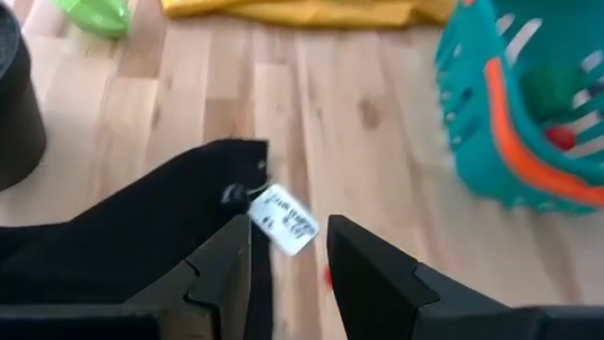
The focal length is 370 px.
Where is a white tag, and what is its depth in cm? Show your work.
Position in the image: (278, 214)
Edges: (259, 195), (307, 243)
Apparent span = sqrt((307 - 259)**2 + (243 - 195)**2) = 68 px
Physical span ~ 5.1 cm
Depth = focal length * physical span / apparent span = 370 * 5.1 / 68 = 27.7 cm
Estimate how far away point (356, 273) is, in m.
0.083
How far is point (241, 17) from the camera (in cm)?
39.0
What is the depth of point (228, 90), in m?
0.338
